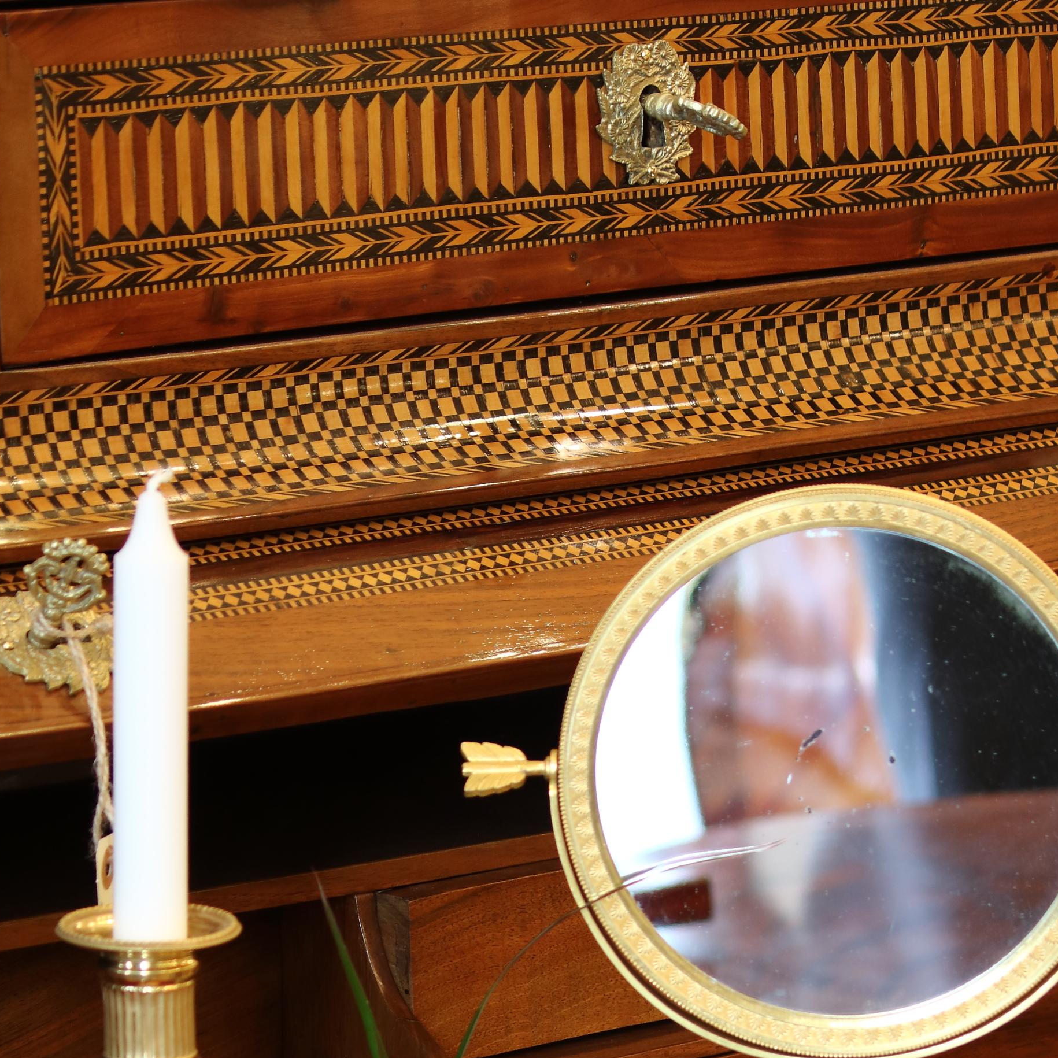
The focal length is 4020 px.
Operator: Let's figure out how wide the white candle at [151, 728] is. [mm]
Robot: About 22 millimetres.
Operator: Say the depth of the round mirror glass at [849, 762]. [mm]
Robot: The round mirror glass at [849, 762] sits about 1269 millimetres away.
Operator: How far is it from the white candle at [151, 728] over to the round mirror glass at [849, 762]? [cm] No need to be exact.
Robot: Looks like 24 centimetres.
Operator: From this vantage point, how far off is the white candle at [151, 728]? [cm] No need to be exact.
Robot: That's 116 centimetres.
